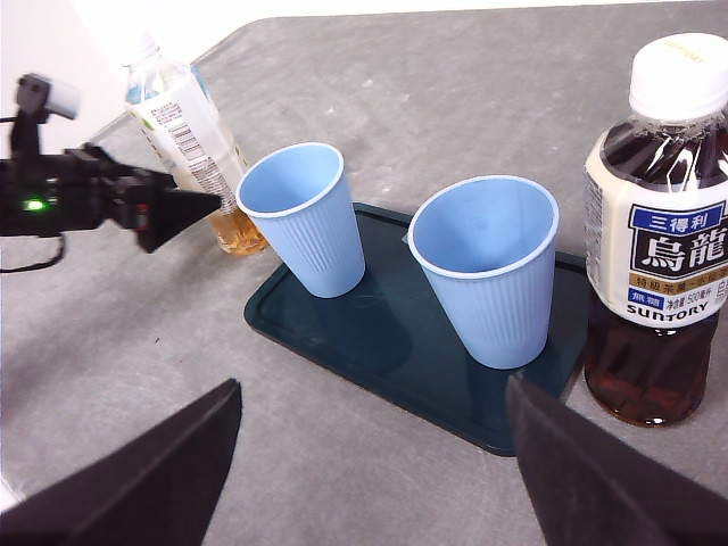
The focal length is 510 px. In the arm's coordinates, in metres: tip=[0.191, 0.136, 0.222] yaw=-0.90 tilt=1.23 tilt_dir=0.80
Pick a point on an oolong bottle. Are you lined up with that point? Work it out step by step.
Oolong bottle: at (660, 228)
Where the gripper would land, going straight down: below the image
Gap right in the image ≈ 0.095 m
Gap up in the image ≈ 0.078 m
Image right, in the arm's axes = (cos(yaw), sin(yaw)) = (cos(-0.90), sin(-0.90)) = (0.622, -0.783)
Image up, in the arm's axes = (-sin(yaw), cos(yaw)) = (0.783, 0.622)
Move = gap right × image right + gap up × image up = 0.095 × (0.622, -0.783) + 0.078 × (0.783, 0.622) = (0.120, -0.026) m
New position = tip + move = (0.191, 0.136) + (0.120, -0.026) = (0.311, 0.110) m
Distance to move = √(0.120² + (-0.026)²) = 0.123 m
Lined up (within 0.02 m)? 0.123 ≥ 0.02, so no
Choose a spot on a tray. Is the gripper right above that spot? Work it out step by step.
Tray: at (375, 354)
Where the gripper would land, going straight down: below the image
Gap right in the image ≈ -0.057 m
Gap up in the image ≈ 0.160 m
Image right, in the arm's axes = (cos(yaw), sin(yaw)) = (cos(-0.90), sin(-0.90)) = (0.622, -0.783)
Image up, in the arm's axes = (-sin(yaw), cos(yaw)) = (0.783, 0.622)
Move = gap right × image right + gap up × image up = -0.057 × (0.622, -0.783) + 0.160 × (0.783, 0.622) = (0.090, 0.144) m
New position = tip + move = (0.191, 0.136) + (0.090, 0.144) = (0.281, 0.280) m
Distance to move = √(0.090² + 0.144²) = 0.170 m
Lined up (within 0.02 m)? 0.170 ≥ 0.02, so no
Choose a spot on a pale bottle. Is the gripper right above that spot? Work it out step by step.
Pale bottle: at (187, 137)
Where the gripper would land, going straight down: below the image
Gap right in the image ≈ -0.158 m
Gap up in the image ≈ 0.281 m
Image right, in the arm's axes = (cos(yaw), sin(yaw)) = (cos(-0.90), sin(-0.90)) = (0.622, -0.783)
Image up, in the arm's axes = (-sin(yaw), cos(yaw)) = (0.783, 0.622)
Move = gap right × image right + gap up × image up = -0.158 × (0.622, -0.783) + 0.281 × (0.783, 0.622) = (0.122, 0.298) m
New position = tip + move = (0.191, 0.136) + (0.122, 0.298) = (0.313, 0.434) m
Distance to move = √(0.122² + 0.298²) = 0.322 m
Lined up (within 0.02 m)? 0.322 ≥ 0.02, so no
